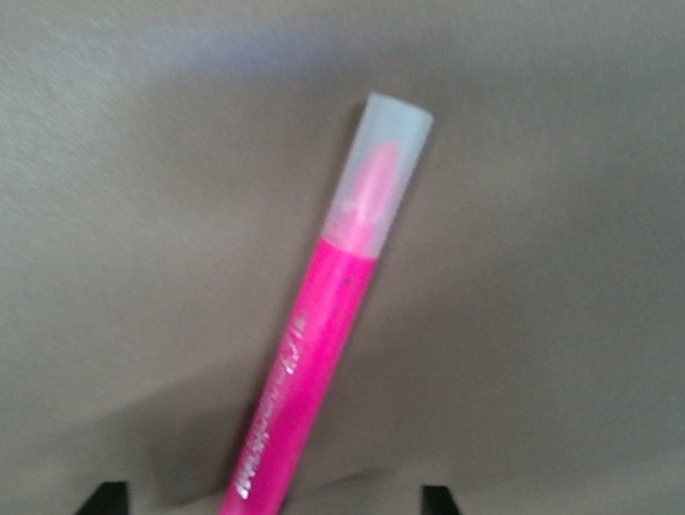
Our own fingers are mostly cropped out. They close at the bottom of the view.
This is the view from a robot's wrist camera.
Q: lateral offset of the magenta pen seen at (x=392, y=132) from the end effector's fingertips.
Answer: Roughly 2.8 centimetres right for the magenta pen seen at (x=392, y=132).
